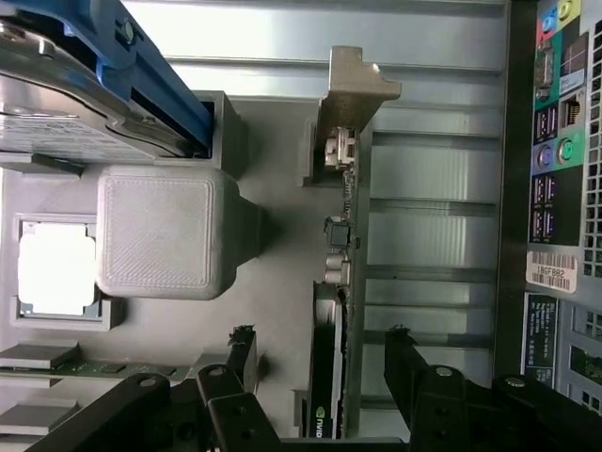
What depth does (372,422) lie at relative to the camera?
0.223m

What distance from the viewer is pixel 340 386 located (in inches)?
5.54

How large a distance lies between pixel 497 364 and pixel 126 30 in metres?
0.228

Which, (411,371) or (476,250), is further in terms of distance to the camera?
(476,250)

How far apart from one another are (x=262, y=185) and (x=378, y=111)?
0.082m

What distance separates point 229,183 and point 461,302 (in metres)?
0.185

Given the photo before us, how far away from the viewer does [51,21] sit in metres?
0.072

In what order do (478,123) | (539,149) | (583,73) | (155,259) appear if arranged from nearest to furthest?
(155,259) < (583,73) < (539,149) < (478,123)

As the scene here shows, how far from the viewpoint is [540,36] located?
7.72 inches

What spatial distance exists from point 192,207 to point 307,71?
0.568 ft

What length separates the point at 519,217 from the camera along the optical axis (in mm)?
202

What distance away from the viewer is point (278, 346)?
0.218 metres

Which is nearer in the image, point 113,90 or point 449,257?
point 113,90

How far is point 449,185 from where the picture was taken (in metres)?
0.219

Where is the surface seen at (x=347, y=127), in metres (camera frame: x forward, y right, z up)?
(0.134, 0.017, 0.037)

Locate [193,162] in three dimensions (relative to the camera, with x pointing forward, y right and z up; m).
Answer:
(0.174, -0.050, 0.032)

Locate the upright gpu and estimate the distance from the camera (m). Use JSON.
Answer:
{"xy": [337, 268], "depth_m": 0.145}

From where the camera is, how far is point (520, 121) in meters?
0.201
